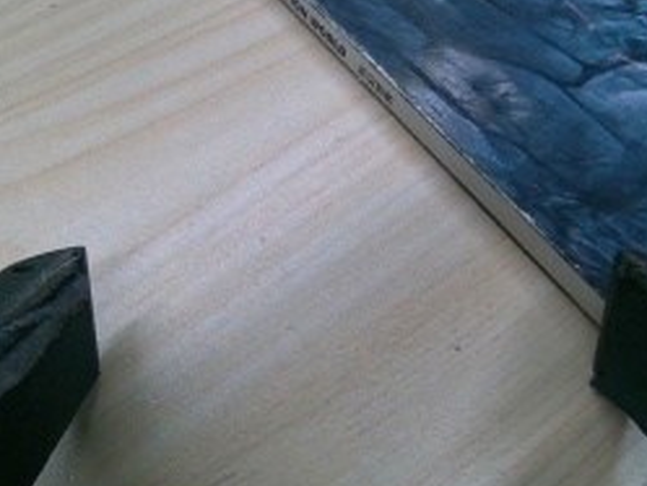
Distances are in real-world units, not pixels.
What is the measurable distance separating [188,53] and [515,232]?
85 mm

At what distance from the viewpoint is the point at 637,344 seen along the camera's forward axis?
0.083m

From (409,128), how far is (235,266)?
0.048 meters

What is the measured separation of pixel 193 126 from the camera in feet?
0.404

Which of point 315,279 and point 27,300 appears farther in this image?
point 315,279

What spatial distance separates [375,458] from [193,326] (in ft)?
0.129

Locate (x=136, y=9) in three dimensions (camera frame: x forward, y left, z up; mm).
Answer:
(140, 47, 59)

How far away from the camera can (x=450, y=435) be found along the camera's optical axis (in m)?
0.095

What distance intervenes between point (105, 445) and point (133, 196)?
0.049 meters

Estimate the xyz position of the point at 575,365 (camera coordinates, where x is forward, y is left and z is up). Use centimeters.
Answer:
(10.1, -4.4, -2.1)

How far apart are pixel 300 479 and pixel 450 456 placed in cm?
2.5

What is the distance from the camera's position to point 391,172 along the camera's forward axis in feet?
0.388

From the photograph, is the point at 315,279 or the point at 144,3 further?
the point at 144,3

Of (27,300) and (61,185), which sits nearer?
(27,300)

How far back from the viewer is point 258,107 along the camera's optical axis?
12.6 centimetres

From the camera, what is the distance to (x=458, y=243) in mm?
111

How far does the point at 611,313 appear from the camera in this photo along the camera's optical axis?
0.087 meters

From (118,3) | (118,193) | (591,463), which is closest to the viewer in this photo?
(591,463)

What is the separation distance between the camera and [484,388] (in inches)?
3.87

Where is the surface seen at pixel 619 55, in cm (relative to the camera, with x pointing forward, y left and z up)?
(12.5, -6.4, 4.1)

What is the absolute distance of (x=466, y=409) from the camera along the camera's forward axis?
0.317ft

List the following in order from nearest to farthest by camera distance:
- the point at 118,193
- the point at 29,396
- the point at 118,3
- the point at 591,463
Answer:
1. the point at 29,396
2. the point at 591,463
3. the point at 118,193
4. the point at 118,3

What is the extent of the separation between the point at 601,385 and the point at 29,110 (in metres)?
0.128
